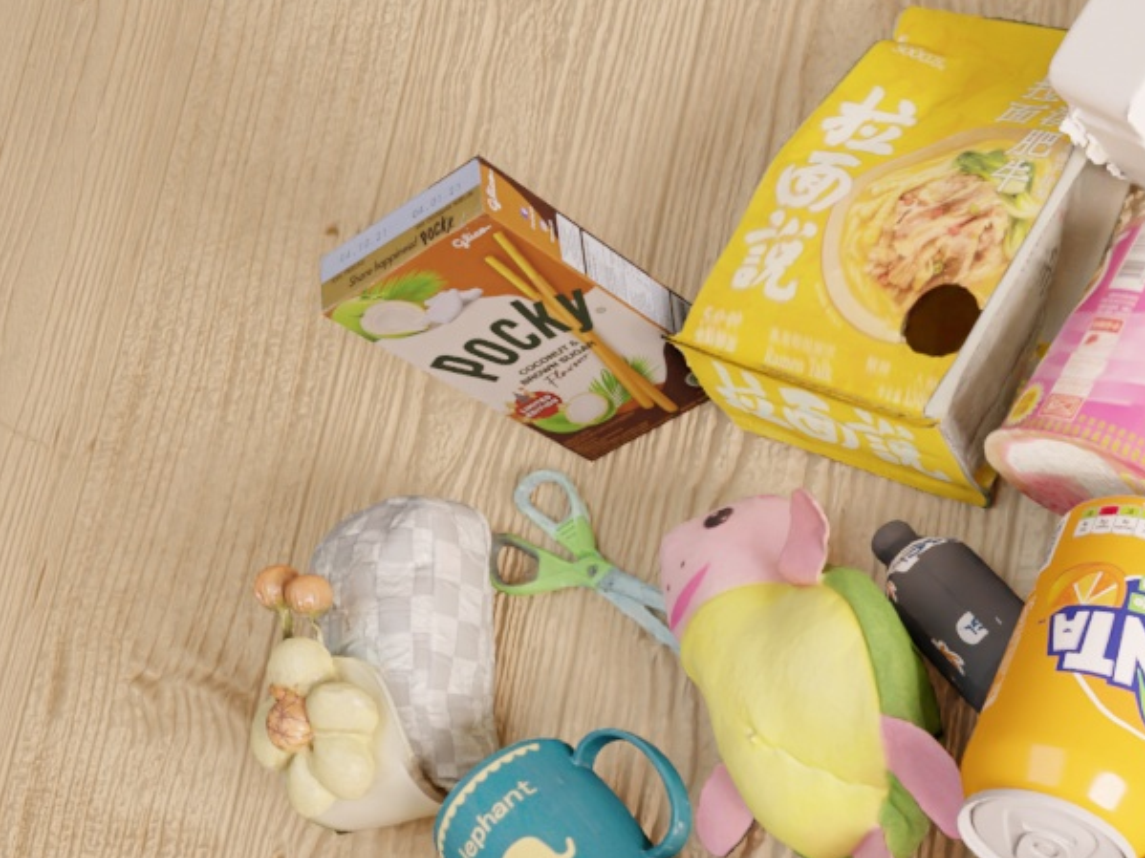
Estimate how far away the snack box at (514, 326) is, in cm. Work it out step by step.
Edges: (377, 221), (693, 407)
True span ≈ 17.8 cm
Span in pixels = √((693 − 377)² + (407 − 221)²) = 367 px
Focal length ≈ 1750 px
Distance = focal length × true span ÷ span in pixels = 1750 × 17.8 ÷ 367 = 84.9 cm
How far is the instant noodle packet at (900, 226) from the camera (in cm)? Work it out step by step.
Edges: (1026, 22), (823, 457)
True span ≈ 22.1 cm
Span in pixels = √((1026 − 823)² + (457 − 22)²) = 480 px
Distance = focal length × true span ÷ span in pixels = 1750 × 22.1 ÷ 480 = 80.6 cm
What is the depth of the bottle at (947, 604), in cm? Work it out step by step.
Edges: (878, 529), (1002, 661)
True span ≈ 7.8 cm
Span in pixels = √((1002 − 878)² + (661 − 529)²) = 181 px
Distance = focal length × true span ÷ span in pixels = 1750 × 7.8 ÷ 181 = 75.4 cm
